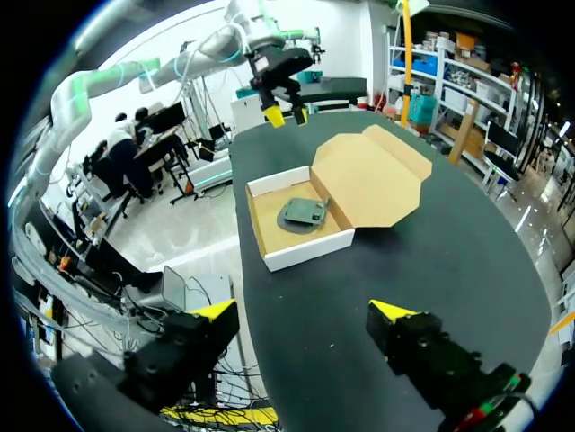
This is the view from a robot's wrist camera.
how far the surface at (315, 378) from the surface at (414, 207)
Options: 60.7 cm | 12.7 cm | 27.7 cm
27.7 cm
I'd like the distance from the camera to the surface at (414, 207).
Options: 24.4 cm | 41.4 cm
24.4 cm
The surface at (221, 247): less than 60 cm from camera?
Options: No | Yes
No
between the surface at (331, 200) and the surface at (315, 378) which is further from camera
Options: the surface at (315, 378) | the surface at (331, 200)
the surface at (331, 200)
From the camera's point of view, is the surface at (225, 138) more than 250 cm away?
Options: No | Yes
No
